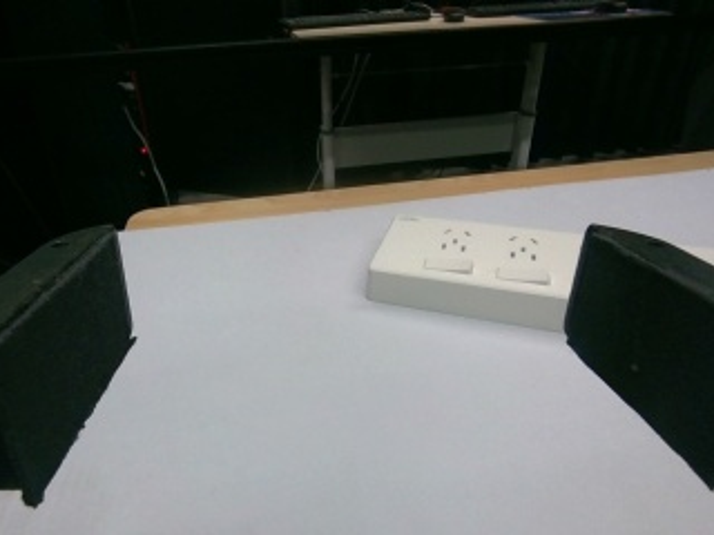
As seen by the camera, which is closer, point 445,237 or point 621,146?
point 445,237

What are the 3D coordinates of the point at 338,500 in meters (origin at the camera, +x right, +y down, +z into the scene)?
(-0.008, 0.094, 0.194)

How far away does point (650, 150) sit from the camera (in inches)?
95.19

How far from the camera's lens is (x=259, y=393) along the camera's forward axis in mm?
247

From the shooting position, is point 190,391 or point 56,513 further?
point 190,391

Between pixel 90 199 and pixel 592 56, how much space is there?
83.28 inches

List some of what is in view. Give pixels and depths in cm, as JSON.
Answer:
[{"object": "strip", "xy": [476, 270], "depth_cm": 31.2}]

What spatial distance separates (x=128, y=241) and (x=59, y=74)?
0.808 metres

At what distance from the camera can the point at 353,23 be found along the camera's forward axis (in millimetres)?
1295

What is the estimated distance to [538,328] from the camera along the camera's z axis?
0.978 ft

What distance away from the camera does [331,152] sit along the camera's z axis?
1.770 metres

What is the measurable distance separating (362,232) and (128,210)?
1.298 m

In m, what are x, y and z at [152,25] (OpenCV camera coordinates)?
(-0.719, -0.854, 1.628)

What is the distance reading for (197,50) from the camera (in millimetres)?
1015

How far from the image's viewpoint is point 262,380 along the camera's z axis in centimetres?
25.6

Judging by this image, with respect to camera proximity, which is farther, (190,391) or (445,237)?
(445,237)

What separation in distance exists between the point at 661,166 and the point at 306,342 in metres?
0.502

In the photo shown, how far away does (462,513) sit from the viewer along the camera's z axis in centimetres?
19.2
